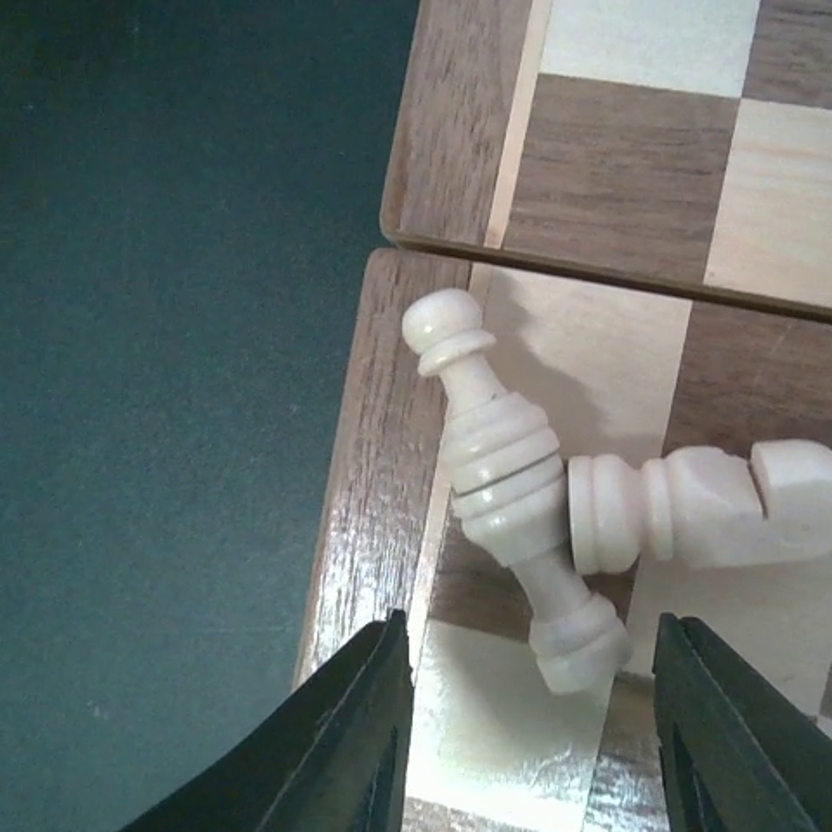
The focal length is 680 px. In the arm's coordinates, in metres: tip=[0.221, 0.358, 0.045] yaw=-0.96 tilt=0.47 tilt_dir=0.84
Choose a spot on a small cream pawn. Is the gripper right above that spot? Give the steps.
Small cream pawn: at (498, 449)
Where the gripper would land: (533, 651)
Gap right in the image: about -0.004 m
Gap up in the image: about 0.029 m
Image right, in the arm's axes = (cos(yaw), sin(yaw)) = (cos(-0.96), sin(-0.96)) = (0.574, -0.819)
Image up, in the arm's axes = (-sin(yaw), cos(yaw)) = (0.819, 0.574)
Move = gap right * image right + gap up * image up = -0.004 * (0.574, -0.819) + 0.029 * (0.819, 0.574) = (0.021, 0.020) m
Target = tip + move = (0.221, 0.358) + (0.021, 0.020) = (0.242, 0.378) m
Distance to move = sqrt(0.021^2 + 0.020^2) = 0.029 m
Lined up (within 0.02 m)? 0.029 >= 0.02, so no
